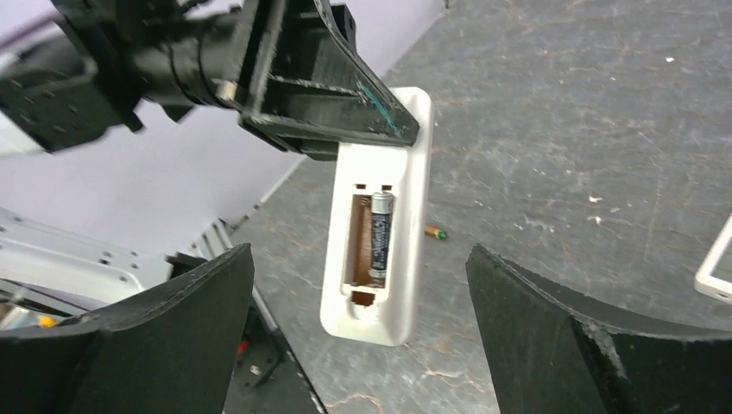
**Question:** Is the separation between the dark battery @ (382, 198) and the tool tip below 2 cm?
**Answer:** nope

